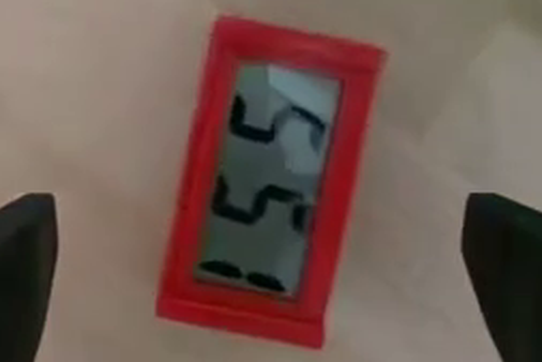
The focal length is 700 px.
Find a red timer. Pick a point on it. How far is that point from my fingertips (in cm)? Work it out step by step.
Where the fingertips would meet: pixel (259, 218), depth: about 10.9 cm
Red timer: pixel (285, 91), depth: about 14.2 cm
Ahead = object depth - fingertip depth = 14.2 - 10.9 = 3.3 cm
Right of the fingertips: about 0.9 cm
Down from the fingertips: about -2.0 cm
Straight-line distance = sqrt(ahead^2 + right^2 + down^2) = sqrt(3.3^2 + 0.9^2 + (-2.0)^2) = 4.0 cm
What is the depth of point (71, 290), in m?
0.15
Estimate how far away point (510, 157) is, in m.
0.15
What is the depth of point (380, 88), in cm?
15.5
